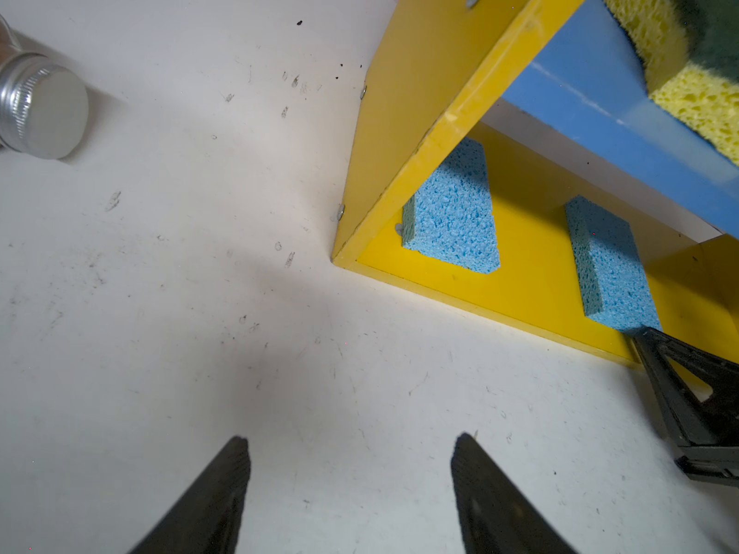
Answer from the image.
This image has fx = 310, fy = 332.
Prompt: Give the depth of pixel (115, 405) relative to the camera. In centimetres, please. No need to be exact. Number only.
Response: 13

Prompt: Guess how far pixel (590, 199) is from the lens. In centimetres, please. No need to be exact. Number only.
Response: 37

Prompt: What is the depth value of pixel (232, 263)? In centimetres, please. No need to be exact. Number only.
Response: 18

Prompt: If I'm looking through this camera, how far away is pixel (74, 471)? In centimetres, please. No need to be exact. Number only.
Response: 12

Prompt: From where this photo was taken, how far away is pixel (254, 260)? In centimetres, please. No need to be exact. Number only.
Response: 18

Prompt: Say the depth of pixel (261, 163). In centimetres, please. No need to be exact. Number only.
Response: 21

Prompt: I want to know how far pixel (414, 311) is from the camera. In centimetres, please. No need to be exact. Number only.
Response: 22

